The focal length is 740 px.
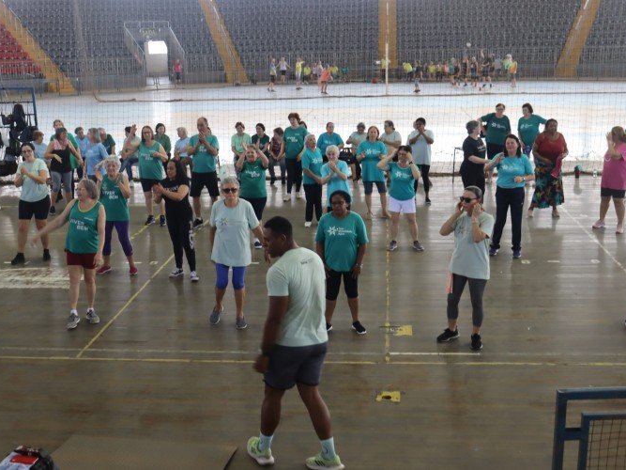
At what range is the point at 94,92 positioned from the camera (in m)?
32.6

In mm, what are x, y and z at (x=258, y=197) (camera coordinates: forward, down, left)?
(10365, -519, 762)

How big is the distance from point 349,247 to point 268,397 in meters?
2.43

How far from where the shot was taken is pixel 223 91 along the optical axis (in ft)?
108

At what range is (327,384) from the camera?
6.44 m

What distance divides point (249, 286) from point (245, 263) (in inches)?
66.2

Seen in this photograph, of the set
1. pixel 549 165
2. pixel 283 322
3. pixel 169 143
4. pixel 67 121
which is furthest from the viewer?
pixel 67 121

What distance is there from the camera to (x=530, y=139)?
45.9 feet

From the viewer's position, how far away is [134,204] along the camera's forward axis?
14.2 metres

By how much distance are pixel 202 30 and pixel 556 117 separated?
2074cm

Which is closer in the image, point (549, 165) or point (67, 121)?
point (549, 165)

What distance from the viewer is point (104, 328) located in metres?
7.91

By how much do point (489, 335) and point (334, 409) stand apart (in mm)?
2234

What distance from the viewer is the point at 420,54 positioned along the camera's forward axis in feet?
122

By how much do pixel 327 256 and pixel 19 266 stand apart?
17.0 ft

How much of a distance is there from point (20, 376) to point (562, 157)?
8.65 meters

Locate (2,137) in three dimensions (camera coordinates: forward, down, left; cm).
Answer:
(1604, -210, 672)

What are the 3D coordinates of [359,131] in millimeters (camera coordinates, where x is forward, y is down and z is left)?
(13814, -1938, -878)

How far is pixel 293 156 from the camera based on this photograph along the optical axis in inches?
540

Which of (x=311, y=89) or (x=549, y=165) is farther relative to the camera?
(x=311, y=89)

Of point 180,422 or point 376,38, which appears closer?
point 180,422

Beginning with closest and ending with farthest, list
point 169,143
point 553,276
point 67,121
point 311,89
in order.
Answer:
point 553,276 < point 169,143 < point 67,121 < point 311,89

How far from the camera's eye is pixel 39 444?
557cm
